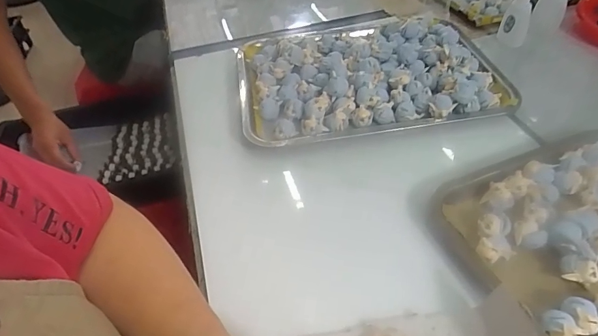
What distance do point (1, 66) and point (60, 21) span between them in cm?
31.0

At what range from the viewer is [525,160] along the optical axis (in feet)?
1.35

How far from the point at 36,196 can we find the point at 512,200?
15.59 inches

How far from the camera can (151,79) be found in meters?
1.15

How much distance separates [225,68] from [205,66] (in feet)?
0.13

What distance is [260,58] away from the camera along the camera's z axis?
60.9 centimetres

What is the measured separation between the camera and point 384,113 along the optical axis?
0.49 m

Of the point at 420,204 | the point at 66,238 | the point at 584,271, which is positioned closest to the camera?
the point at 66,238

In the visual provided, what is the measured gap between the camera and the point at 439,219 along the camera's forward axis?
37.2 centimetres

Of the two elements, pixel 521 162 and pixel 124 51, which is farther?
pixel 124 51

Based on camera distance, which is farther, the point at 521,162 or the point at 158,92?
the point at 158,92

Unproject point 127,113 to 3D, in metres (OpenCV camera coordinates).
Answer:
(-0.505, -0.160, 1.160)

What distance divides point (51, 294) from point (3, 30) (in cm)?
90.1

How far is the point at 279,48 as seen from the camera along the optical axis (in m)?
0.62

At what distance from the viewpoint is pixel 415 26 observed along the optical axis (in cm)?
60.6

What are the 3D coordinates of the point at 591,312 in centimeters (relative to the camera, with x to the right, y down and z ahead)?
(22.1, 10.9, 29.2)

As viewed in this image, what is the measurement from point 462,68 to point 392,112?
0.380 feet

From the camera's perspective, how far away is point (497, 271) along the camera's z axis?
33.6cm

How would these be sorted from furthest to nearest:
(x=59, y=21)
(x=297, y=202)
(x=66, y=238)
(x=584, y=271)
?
(x=59, y=21)
(x=297, y=202)
(x=584, y=271)
(x=66, y=238)

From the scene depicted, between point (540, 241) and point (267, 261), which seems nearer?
point (540, 241)

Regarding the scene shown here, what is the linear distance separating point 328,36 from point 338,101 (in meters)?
0.19

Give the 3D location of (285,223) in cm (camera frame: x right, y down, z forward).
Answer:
(-1.5, 6.6, 46.8)

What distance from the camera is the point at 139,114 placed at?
1142 mm
